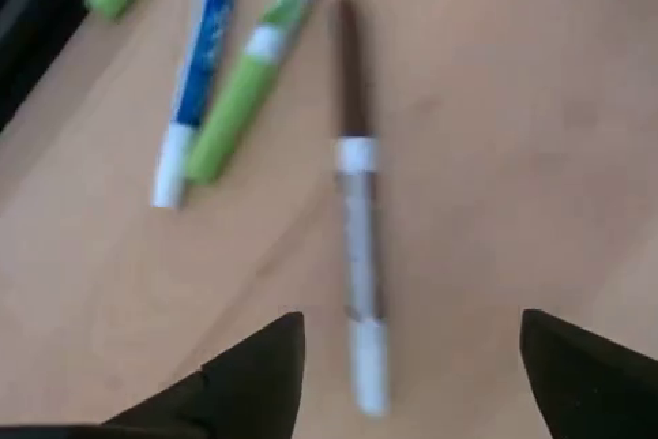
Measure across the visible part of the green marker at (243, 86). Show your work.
Real size ≈ 1.3 cm
Edges: (228, 79), (264, 98)
Size in pixels = √((264 − 228)² + (98 − 79)²) = 41 px
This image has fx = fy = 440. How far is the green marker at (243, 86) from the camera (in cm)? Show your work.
Distance from the camera = focal length × real size / size in pixels = 440 × 1.3 / 41 = 14.0 cm
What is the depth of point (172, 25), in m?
0.159
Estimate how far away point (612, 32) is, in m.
0.142
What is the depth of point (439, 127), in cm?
14.8
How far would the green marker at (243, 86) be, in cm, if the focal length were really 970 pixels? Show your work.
Distance from the camera = focal length × real size / size in pixels = 970 × 1.3 / 41 = 30.8 cm
